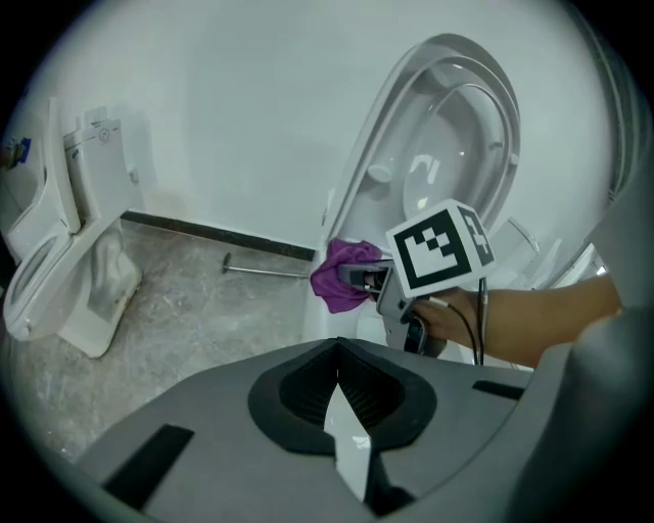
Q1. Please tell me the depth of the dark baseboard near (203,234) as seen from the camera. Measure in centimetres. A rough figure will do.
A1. Roughly 76 centimeters

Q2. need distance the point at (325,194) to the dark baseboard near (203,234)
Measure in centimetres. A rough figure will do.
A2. Roughly 76 centimeters

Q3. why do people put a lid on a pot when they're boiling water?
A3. the lid traps heat and steam, so the water boils faster.

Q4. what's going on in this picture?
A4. a hand-held gripper with a black-and-white marker cube on it is holding a purple cloth by a white toilet with its lid up, with another toilet off to the left in a room with white walls and a grey floor.

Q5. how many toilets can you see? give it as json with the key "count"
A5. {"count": 2}

